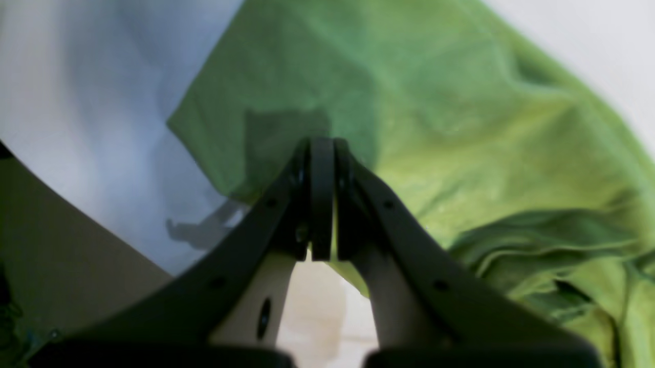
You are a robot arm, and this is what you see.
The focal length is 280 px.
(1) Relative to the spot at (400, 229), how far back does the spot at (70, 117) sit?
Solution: 10.4 centimeters
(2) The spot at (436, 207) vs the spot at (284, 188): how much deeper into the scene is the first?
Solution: 5.5 centimeters
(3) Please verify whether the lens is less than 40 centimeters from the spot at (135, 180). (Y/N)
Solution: Y
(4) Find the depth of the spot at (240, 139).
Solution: 16.5 centimeters
